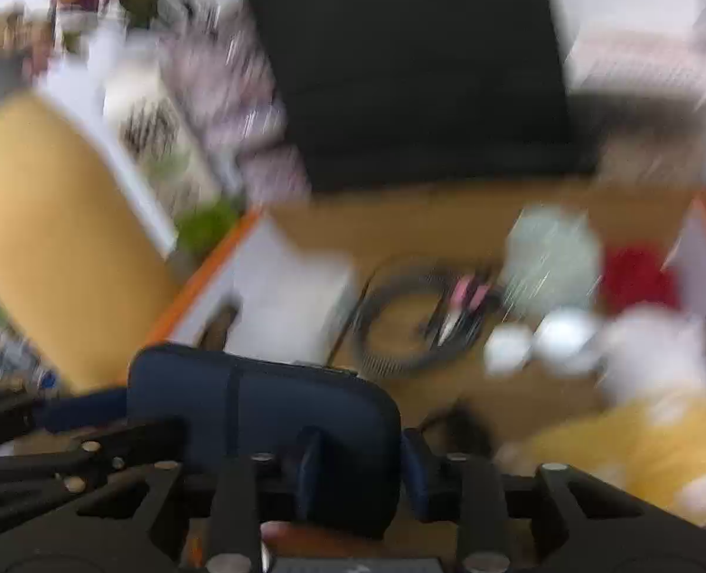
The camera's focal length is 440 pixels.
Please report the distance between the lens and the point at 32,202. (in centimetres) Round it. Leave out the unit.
22
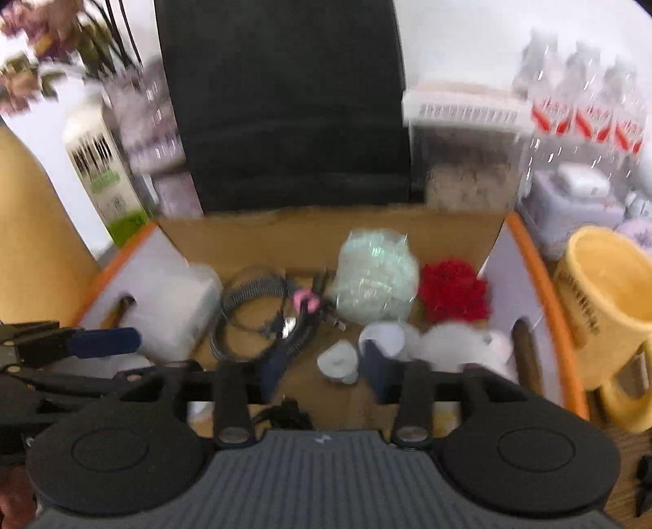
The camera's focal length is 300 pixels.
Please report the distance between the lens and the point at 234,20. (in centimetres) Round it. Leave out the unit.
20
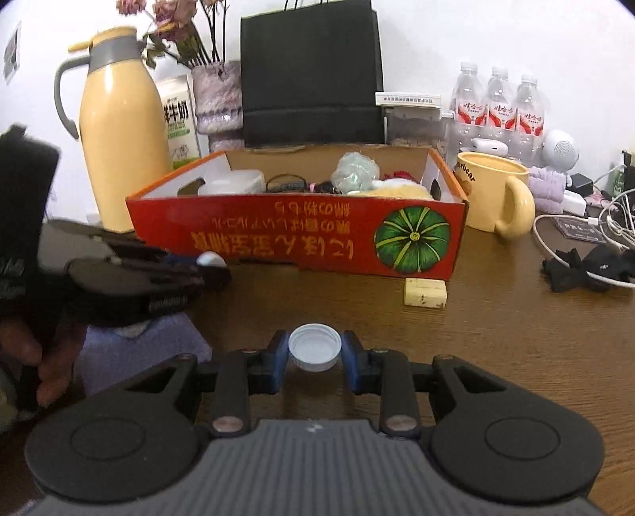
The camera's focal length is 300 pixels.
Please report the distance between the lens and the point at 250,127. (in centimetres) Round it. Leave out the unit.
50
